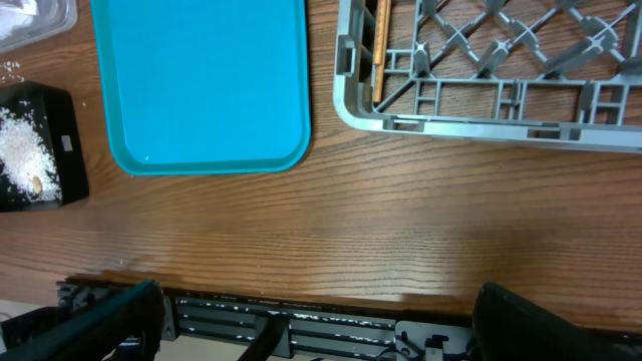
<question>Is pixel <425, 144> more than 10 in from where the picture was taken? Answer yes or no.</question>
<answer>Yes.</answer>
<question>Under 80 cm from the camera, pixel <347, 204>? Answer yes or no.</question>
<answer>Yes.</answer>
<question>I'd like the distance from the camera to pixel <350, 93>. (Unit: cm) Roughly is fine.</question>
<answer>27 cm.</answer>
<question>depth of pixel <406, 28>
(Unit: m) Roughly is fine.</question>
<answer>0.32 m.</answer>
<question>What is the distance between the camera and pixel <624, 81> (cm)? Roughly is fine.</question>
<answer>26 cm.</answer>
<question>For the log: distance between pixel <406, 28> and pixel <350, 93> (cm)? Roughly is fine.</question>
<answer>11 cm.</answer>
